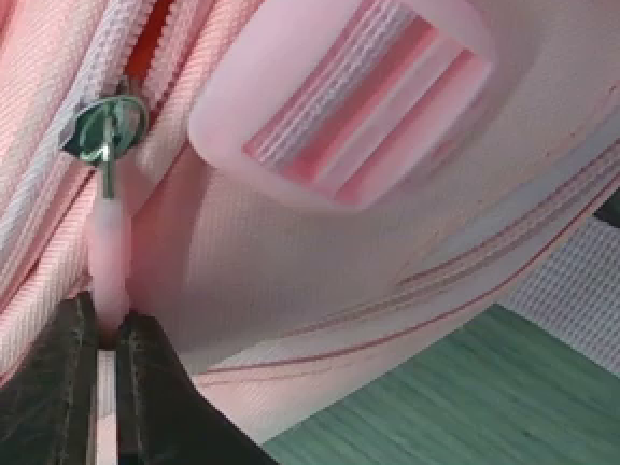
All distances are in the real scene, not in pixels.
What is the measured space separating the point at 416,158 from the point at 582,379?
0.09 meters

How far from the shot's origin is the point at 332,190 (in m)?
0.14

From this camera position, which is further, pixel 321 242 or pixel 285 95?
pixel 321 242

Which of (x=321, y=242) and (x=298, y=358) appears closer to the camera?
(x=321, y=242)

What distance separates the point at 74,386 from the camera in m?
0.10

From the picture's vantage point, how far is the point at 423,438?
0.22 metres

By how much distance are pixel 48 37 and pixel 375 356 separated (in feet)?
0.30

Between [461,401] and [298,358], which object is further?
[461,401]

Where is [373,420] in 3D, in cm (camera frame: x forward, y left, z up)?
(22.7, -1.4, -4.4)

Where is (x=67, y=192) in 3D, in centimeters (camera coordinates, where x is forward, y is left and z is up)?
(13.5, 3.6, 0.6)

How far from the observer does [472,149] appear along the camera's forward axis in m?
0.15

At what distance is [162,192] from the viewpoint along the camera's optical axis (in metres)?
0.14

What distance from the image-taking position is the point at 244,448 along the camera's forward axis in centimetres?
8.9

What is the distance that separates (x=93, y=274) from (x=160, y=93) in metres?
0.03

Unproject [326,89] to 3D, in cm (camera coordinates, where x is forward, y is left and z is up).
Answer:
(12.4, -0.2, 1.9)

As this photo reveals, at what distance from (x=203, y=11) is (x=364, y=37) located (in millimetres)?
21

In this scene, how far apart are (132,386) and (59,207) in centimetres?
4.2

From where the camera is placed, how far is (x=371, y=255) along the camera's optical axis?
158mm

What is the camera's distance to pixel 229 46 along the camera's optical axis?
4.80 inches

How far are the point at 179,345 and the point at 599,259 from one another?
94mm

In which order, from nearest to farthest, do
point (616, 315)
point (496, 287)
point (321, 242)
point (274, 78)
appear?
point (274, 78)
point (321, 242)
point (496, 287)
point (616, 315)

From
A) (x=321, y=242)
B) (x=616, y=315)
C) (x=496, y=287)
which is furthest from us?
(x=616, y=315)

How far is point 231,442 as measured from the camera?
0.09m
